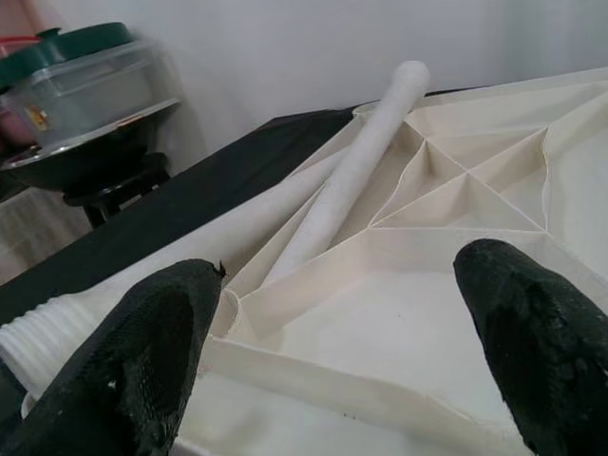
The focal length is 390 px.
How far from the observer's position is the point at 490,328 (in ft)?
0.276

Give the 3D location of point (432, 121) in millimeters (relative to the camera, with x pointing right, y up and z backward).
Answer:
(146, 118, -434)

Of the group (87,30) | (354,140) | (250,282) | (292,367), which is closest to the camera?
(292,367)

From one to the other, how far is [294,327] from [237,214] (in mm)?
105

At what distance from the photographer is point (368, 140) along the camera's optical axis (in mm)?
367

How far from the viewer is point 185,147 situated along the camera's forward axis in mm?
1022

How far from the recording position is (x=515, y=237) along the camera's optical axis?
20.0cm

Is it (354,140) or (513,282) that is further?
(354,140)

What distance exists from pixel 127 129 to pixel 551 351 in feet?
3.020

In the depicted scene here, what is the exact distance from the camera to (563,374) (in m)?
0.062

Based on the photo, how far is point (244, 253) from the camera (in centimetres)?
27.7

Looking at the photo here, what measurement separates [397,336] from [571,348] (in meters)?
0.151

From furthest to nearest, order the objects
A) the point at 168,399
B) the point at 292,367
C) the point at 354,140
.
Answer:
1. the point at 354,140
2. the point at 292,367
3. the point at 168,399

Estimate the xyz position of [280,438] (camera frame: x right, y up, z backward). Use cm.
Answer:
(-1.0, -9.6, -17.4)

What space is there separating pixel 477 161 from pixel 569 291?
26.7 centimetres

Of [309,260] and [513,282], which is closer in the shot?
[513,282]

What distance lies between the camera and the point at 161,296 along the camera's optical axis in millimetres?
75

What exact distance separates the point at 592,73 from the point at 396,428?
39.6 centimetres

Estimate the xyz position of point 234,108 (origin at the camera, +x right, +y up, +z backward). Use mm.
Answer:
(-156, 264, -874)

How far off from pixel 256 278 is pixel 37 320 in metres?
0.118

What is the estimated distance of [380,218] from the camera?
0.263m

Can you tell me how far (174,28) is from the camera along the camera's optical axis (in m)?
0.843

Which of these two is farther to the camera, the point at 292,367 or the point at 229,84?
the point at 229,84
